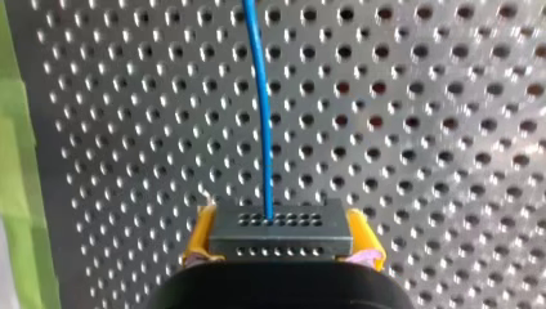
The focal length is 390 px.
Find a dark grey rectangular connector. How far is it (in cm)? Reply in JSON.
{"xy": [305, 234], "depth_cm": 10.8}
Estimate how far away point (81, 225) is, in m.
0.30
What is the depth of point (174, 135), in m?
0.26
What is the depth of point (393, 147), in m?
0.23
